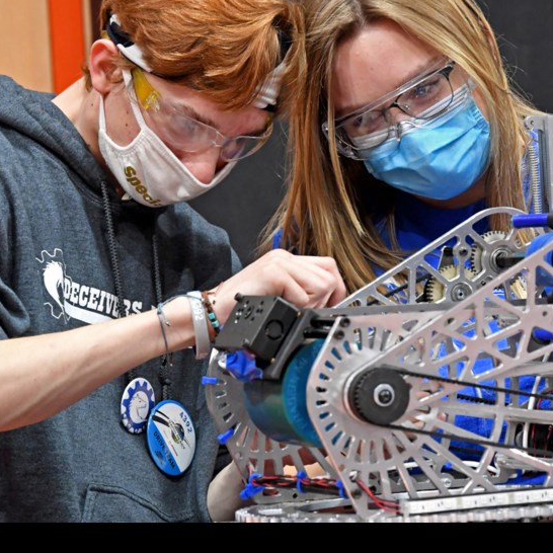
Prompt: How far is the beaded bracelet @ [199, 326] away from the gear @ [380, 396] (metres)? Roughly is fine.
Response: 0.3

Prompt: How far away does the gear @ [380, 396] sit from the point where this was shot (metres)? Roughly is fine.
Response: 1.3

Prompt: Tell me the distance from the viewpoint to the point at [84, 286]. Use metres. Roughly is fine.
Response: 1.7

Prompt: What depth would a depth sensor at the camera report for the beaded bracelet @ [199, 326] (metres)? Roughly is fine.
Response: 1.5

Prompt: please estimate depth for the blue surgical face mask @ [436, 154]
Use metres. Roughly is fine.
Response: 1.7

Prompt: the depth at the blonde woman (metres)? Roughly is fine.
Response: 1.7

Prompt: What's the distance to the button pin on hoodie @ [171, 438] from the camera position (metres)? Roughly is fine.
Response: 1.7

